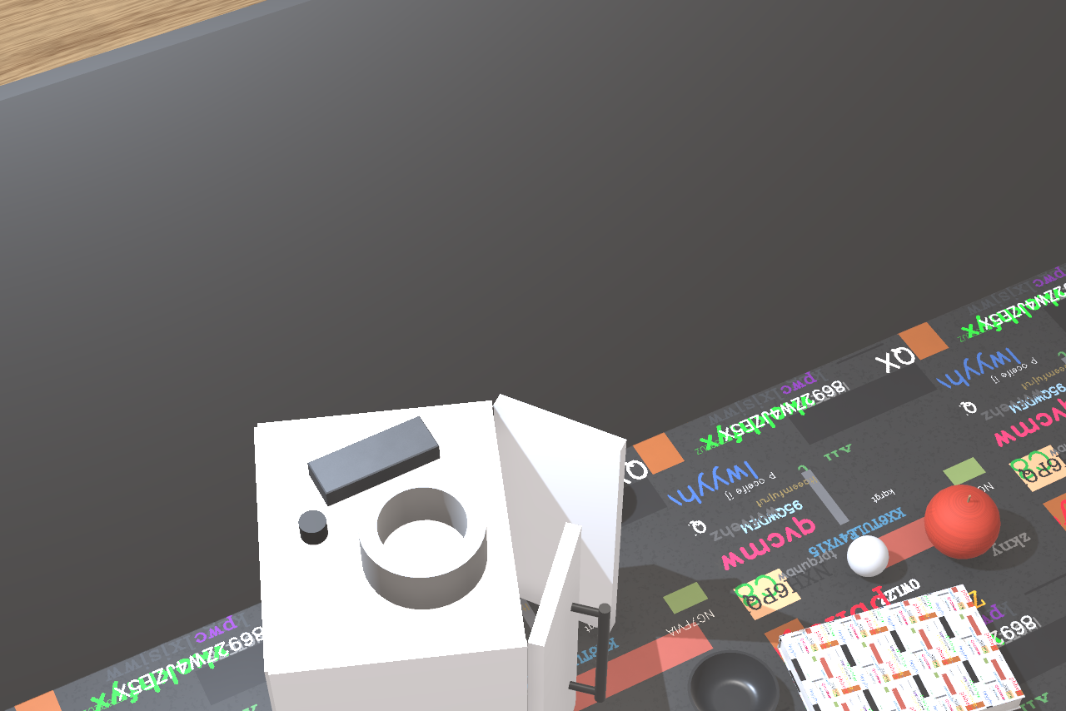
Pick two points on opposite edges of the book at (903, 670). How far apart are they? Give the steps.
True span ~ 20.6 cm
Endpoints: (802, 699), (996, 645)
Apparent span = sqrt((996 - 802)**2 + (699 - 645)**2) = 201 px
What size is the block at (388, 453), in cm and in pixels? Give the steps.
True span ~ 11.3 cm
Endpoints: (315, 485), (432, 435)
Apparent span = sqrt((432 - 315)**2 + (485 - 435)**2) = 127 px
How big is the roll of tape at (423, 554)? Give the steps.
True span ~ 11.7 cm
Endpoints: (419, 473), (426, 609)
Apparent span = sqrt((426 - 419)**2 + (609 - 473)**2) = 136 px
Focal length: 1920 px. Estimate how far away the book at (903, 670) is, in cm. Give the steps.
Distance = focal length * true span / apparent span = 1920 * 20.6 / 201 = 196.8 cm
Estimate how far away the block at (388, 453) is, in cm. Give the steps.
Distance = focal length * true span / apparent span = 1920 * 11.3 / 127 = 170.8 cm
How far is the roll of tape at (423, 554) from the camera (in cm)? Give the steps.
Distance = focal length * true span / apparent span = 1920 * 11.7 / 136 = 165.2 cm
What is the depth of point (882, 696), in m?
1.884
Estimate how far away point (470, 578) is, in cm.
160.8
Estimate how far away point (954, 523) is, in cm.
196.7
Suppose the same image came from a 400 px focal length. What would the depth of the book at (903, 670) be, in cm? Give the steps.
Distance = focal length * true span / apparent span = 400 * 20.6 / 201 = 41.0 cm
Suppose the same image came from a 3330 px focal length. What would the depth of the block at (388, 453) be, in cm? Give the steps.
Distance = focal length * true span / apparent span = 3330 * 11.3 / 127 = 296.3 cm
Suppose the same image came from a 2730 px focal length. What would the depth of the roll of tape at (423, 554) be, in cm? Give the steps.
Distance = focal length * true span / apparent span = 2730 * 11.7 / 136 = 234.9 cm
